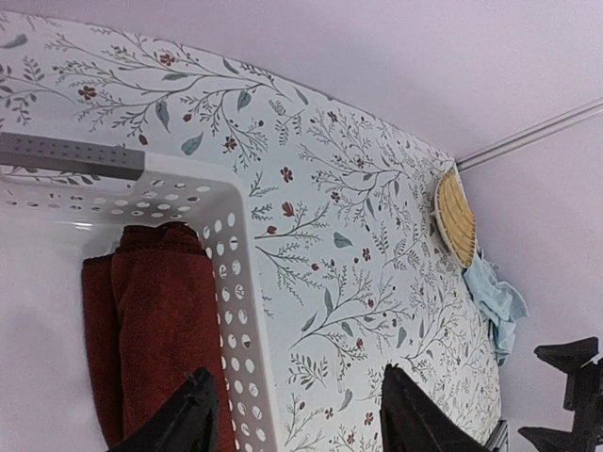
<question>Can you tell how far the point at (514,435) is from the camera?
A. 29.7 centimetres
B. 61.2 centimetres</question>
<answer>B</answer>
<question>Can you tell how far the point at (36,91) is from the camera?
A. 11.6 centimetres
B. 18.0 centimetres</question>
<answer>B</answer>
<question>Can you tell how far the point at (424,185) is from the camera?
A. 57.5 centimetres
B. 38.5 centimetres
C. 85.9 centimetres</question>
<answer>A</answer>
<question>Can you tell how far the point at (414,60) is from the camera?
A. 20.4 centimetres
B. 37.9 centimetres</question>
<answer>B</answer>
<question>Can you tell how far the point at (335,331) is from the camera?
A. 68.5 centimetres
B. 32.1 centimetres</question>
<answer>B</answer>
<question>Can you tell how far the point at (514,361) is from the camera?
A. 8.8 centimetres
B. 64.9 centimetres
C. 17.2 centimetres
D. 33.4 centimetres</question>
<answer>B</answer>
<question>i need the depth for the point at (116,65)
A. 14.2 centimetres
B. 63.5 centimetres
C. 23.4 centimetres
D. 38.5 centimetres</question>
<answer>C</answer>
